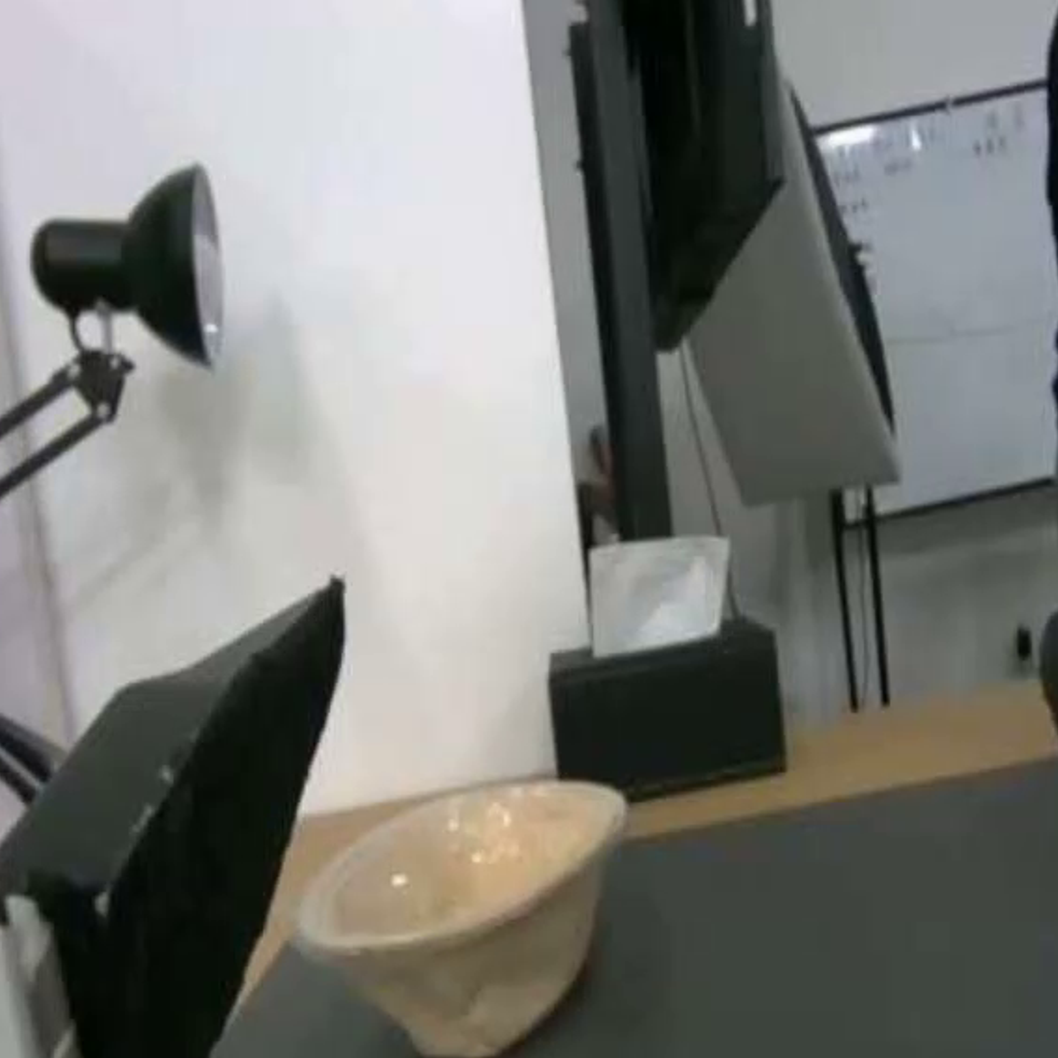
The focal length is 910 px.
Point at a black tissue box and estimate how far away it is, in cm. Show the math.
Location: (667, 719)
Edges: (555, 734), (779, 691)
Size in pixels = √((779 - 555)² + (734 - 691)²) = 228 px
Real size ≈ 19.4 cm
Distance from the camera = focal length × real size / size in pixels = 910 × 19.4 / 228 = 77.4 cm
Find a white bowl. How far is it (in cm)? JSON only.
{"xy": [445, 952], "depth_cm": 40.9}
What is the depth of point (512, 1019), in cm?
44.4
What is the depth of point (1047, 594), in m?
3.148
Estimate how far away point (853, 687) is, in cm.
302.2
